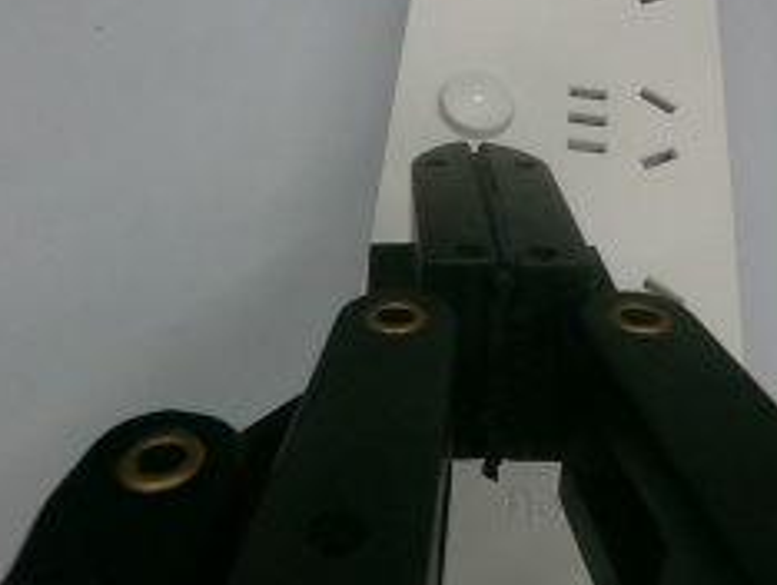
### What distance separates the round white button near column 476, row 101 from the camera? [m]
0.142 meters.

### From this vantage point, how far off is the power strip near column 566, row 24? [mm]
154 millimeters.

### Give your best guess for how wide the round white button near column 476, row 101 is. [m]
0.015 meters.

